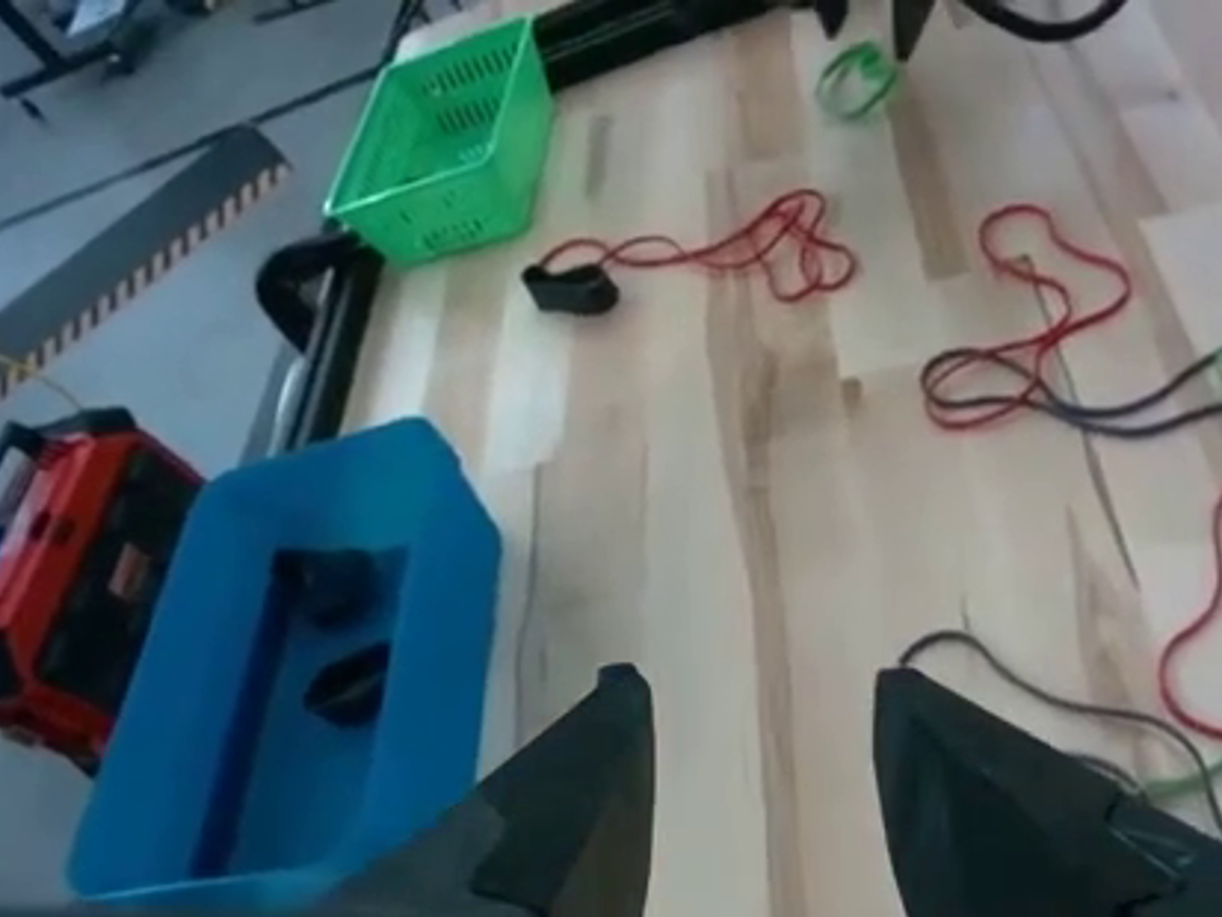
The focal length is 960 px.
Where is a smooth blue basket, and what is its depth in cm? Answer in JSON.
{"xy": [252, 797], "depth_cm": 39.8}
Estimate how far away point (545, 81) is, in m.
0.603
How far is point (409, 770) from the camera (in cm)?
32.2
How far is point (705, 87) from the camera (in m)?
0.570
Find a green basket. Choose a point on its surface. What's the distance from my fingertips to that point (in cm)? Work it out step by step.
Where the fingertips would meet: pixel (769, 709), depth ≈ 11.0 cm
Green basket: pixel (424, 143), depth ≈ 63.4 cm
Forward = object depth − fingertip depth = 63.4 − 11.0 = 52.4 cm
Right of the fingertips ≈ -18.0 cm
Down from the fingertips ≈ -28.3 cm
Total distance = √(forward² + right² + down²) = √(52.4² + (-18.0)² + (-28.3)²) = 62.2 cm
